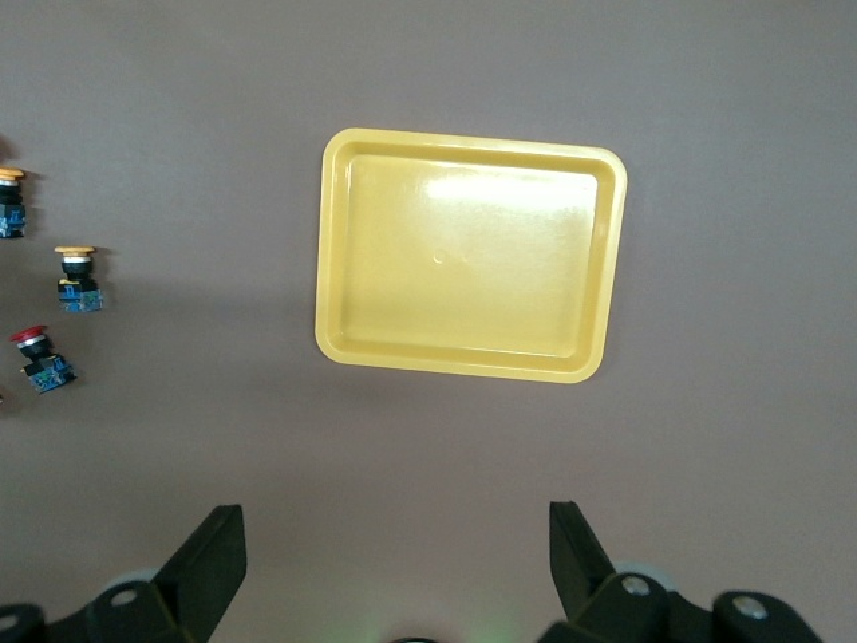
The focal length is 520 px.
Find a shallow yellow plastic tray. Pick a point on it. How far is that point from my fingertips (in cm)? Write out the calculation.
Where the fingertips would meet: at (397, 512), depth ≈ 16.4 cm
Shallow yellow plastic tray: at (469, 248), depth ≈ 60.5 cm
Ahead = object depth - fingertip depth = 60.5 - 16.4 = 44.1 cm
Right of the fingertips ≈ 5.5 cm
Down from the fingertips ≈ -14.7 cm
Straight-line distance = √(ahead² + right² + down²) = √(44.1² + 5.5² + (-14.7)²) = 46.8 cm
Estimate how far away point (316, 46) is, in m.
0.573
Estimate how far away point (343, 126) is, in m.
0.586
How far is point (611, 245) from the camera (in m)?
0.576
